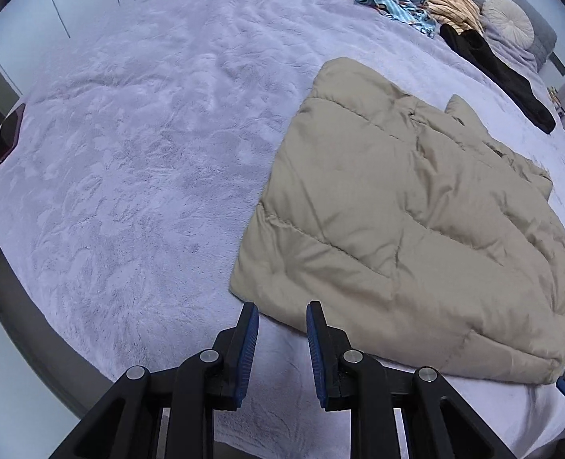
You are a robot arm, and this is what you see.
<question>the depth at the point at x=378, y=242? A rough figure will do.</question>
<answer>16 cm.</answer>
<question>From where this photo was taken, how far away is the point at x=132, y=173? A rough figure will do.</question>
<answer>20 cm.</answer>
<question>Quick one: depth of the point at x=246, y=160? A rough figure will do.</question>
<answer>22 cm.</answer>
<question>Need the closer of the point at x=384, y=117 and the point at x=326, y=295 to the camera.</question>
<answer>The point at x=326, y=295.</answer>
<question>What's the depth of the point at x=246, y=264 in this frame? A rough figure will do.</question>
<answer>17 cm.</answer>
